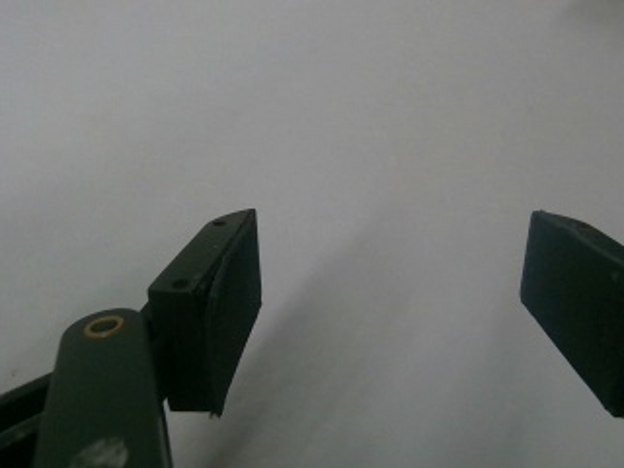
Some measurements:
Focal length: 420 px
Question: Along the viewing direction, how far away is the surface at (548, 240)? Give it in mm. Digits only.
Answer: 89

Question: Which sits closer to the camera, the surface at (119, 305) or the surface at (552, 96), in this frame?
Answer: surface at (119, 305)

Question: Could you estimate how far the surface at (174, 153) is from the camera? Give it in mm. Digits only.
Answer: 162

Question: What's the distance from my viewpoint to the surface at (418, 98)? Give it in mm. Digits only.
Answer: 189

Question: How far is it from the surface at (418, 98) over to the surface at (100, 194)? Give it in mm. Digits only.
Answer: 135

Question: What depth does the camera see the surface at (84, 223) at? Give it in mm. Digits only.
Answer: 146

